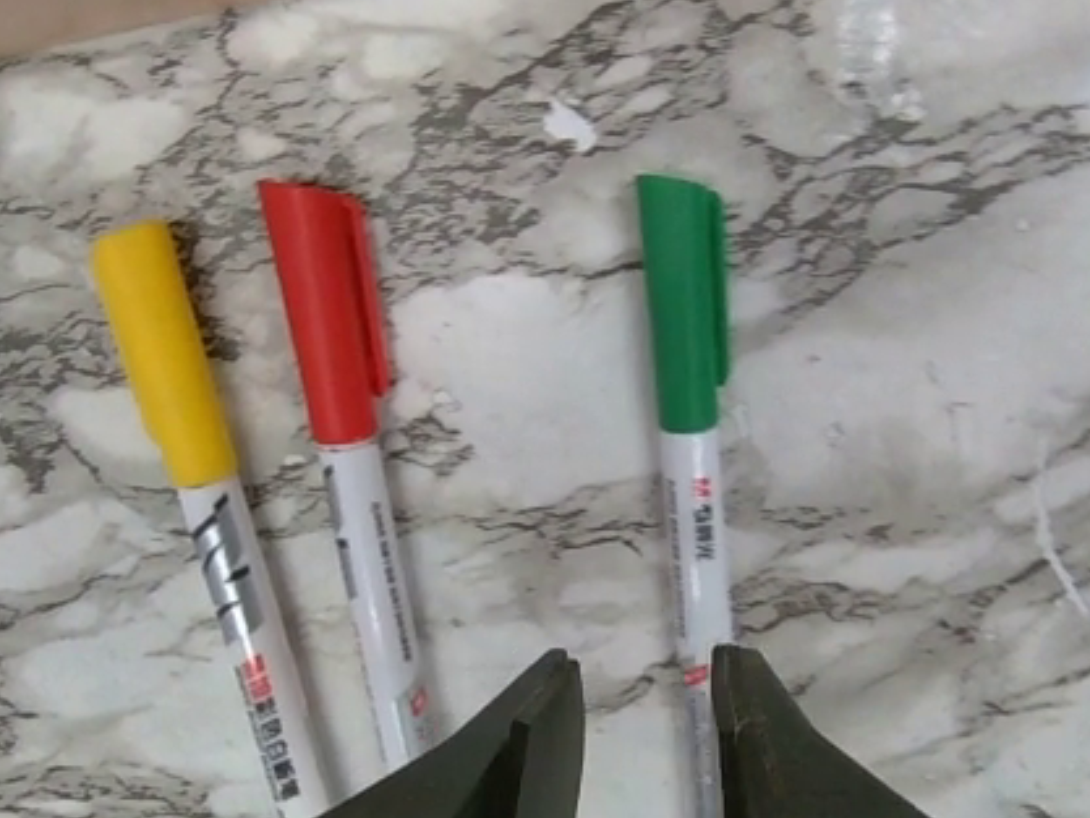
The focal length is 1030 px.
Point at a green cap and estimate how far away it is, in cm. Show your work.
Pixel: (680, 215)
Endpoints: (679, 179), (696, 432)
Size in the image = √((696 - 679)² + (432 - 179)²) = 254 px
True size ≈ 4.0 cm
Depth = focal length × true size / size in the image = 1030 × 4.0 / 254 = 16.2 cm
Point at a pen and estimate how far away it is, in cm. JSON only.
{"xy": [137, 265], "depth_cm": 15.6}
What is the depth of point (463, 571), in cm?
18.9
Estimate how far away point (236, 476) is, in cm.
17.3
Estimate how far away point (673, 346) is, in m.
0.167
